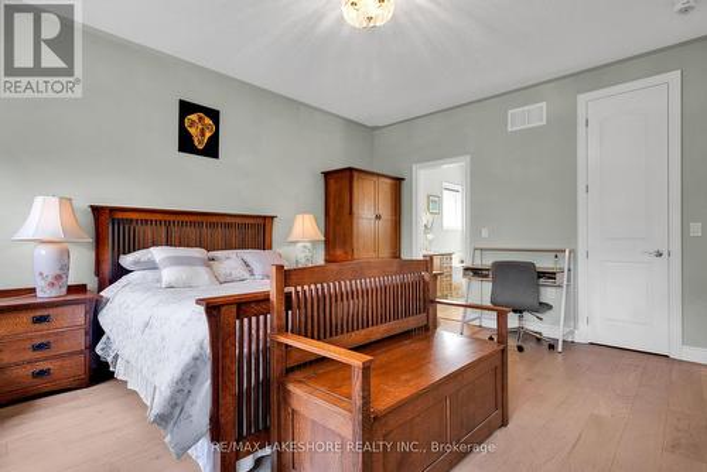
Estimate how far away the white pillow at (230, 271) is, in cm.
317.2
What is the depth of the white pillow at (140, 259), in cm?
289.6
